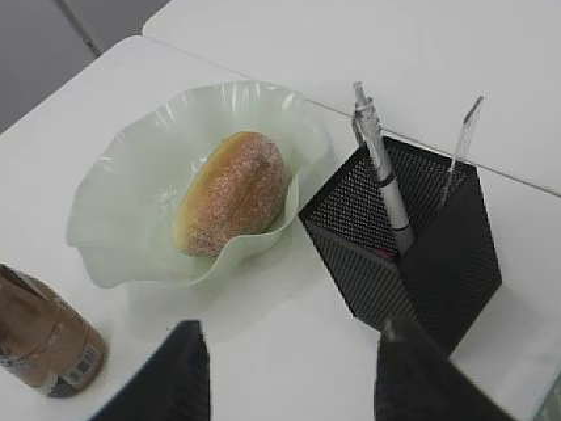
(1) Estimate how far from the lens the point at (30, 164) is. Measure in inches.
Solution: It's roughly 28.4 inches from the lens.
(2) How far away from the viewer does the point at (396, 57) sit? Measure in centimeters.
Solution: Roughly 59.9 centimeters from the viewpoint.
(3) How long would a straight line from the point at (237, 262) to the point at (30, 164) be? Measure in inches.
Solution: I get 14.0 inches.
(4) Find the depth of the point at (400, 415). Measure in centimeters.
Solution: Close to 9.8 centimeters.
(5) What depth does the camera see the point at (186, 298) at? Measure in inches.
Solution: Close to 19.7 inches.
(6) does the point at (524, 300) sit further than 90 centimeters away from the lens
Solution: no
